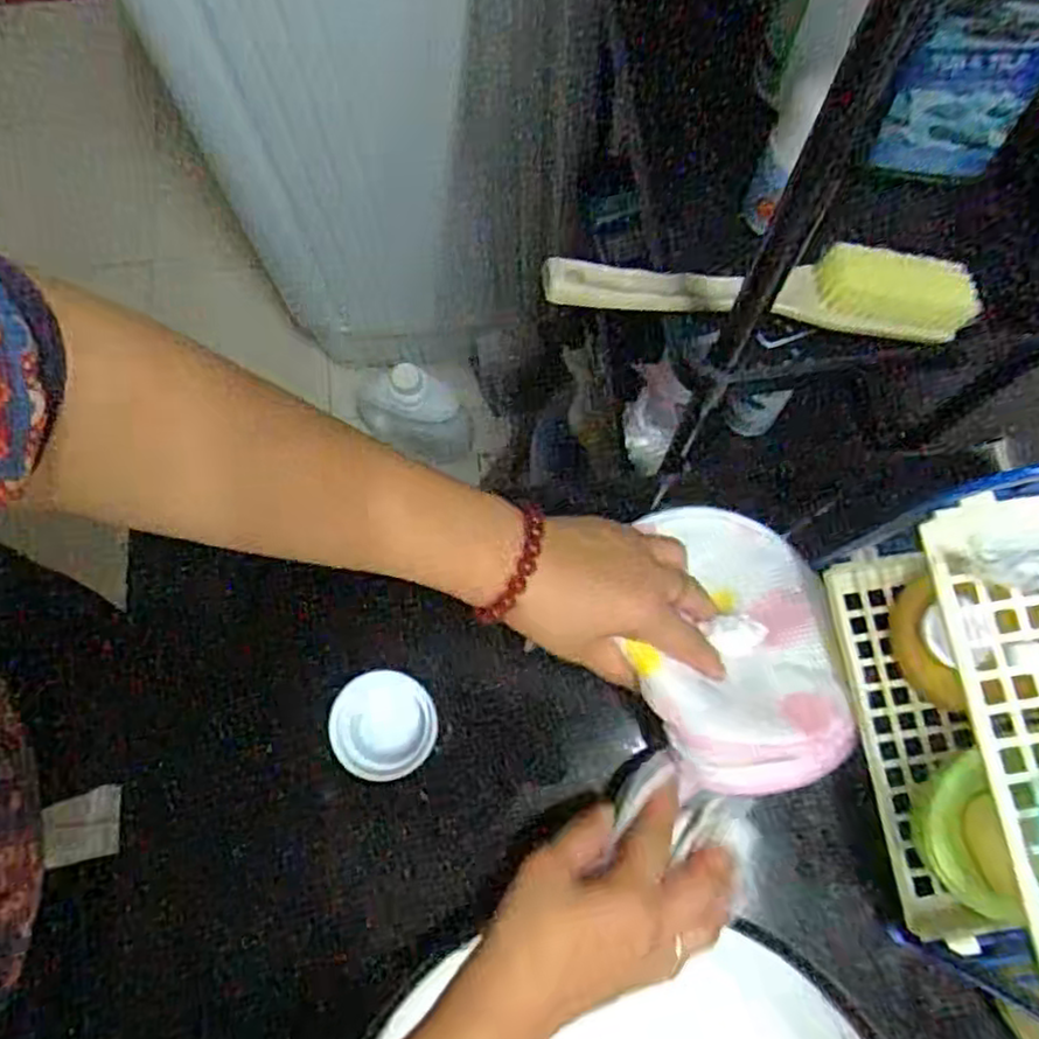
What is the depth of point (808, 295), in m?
0.38
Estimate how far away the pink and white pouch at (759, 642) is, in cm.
46.5
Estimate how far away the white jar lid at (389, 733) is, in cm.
46.6
